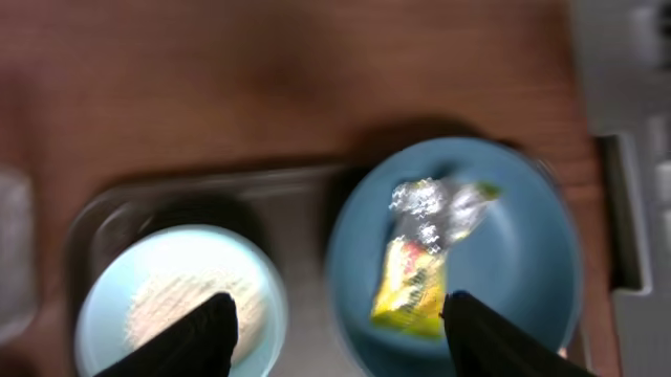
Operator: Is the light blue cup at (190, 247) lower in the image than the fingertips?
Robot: No.
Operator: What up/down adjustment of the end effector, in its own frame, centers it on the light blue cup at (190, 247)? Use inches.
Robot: The up/down move of the end effector in its own frame that lines it up with the light blue cup at (190, 247) is 3.2 inches down.
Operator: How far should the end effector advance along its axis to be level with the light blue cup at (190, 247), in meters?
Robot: About 0.140 meters, forward only.
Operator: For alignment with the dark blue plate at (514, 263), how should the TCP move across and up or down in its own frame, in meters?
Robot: It's 0.155 meters to the right and 0.116 meters down in the gripper's frame.
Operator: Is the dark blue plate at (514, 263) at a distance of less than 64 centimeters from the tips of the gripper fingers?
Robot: yes
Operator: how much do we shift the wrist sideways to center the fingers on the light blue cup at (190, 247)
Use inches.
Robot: Something like 4.4 inches to the left.
